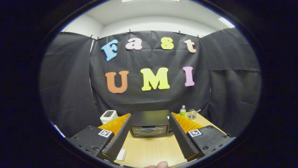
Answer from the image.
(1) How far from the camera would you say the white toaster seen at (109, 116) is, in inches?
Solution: Roughly 21.1 in from the viewpoint.
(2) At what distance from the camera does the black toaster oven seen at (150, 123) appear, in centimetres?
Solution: Maybe 43.0 cm.
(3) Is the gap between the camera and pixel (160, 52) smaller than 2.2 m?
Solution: yes
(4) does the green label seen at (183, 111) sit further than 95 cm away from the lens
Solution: no
